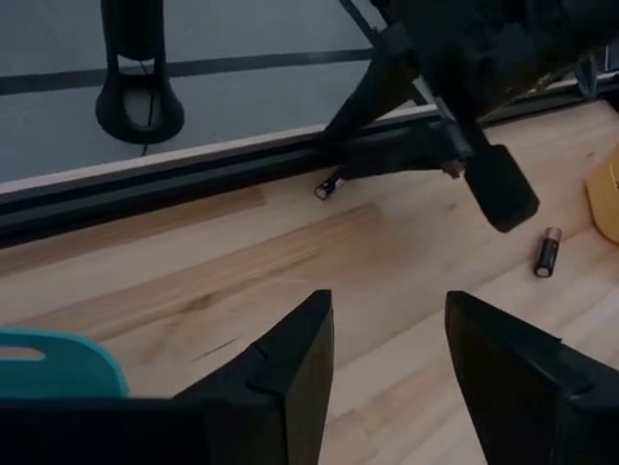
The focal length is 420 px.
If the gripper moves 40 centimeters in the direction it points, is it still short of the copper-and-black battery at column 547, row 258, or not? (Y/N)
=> N.
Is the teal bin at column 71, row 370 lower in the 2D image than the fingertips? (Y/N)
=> Y.
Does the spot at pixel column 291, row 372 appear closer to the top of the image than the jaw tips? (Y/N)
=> N.
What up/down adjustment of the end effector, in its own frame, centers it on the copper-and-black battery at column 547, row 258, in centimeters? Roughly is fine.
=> Shift 7 centimeters down.
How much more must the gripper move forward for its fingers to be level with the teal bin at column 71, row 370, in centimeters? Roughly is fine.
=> Estimated 4 centimeters.
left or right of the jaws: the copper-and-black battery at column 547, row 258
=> Right, as far as I can tell.
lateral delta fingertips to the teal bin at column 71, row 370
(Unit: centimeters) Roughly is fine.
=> It comes to 12 centimeters left.
